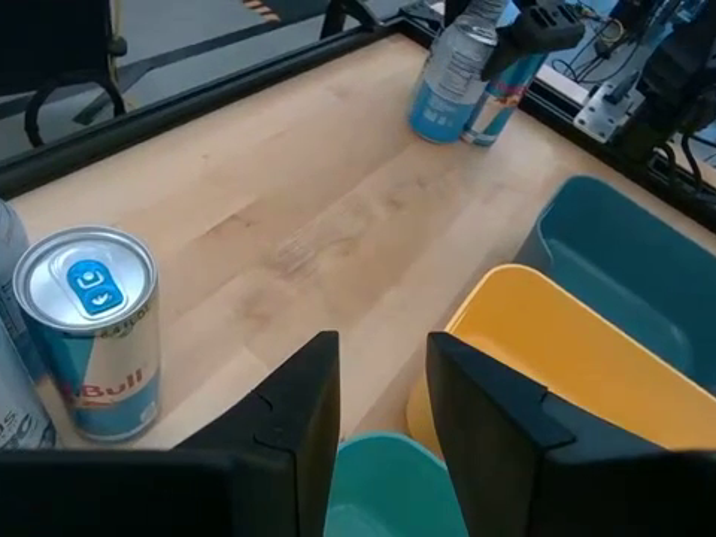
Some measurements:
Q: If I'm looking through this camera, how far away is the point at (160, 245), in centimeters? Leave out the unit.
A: 36.4
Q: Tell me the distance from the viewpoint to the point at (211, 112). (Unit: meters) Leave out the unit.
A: 0.477
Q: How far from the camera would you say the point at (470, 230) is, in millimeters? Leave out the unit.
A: 485
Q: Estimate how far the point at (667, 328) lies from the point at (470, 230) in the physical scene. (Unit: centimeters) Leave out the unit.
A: 21.3
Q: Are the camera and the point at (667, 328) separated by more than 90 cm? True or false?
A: false
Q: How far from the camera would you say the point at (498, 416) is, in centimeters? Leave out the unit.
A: 7.1
